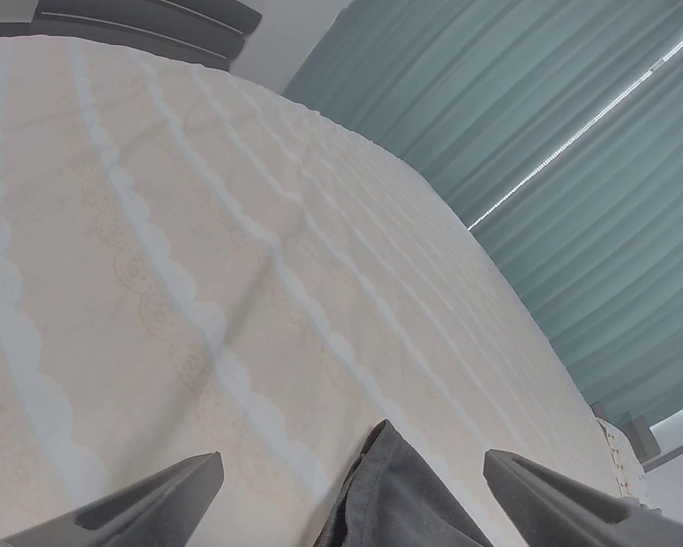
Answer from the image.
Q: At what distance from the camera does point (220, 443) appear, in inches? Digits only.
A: 4.0
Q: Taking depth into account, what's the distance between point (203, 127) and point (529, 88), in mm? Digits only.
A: 1700
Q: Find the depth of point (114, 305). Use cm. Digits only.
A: 10.3
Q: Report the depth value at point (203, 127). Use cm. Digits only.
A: 25.6
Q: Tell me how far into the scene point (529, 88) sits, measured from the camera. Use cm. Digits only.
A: 121.7
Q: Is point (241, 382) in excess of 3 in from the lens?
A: Yes
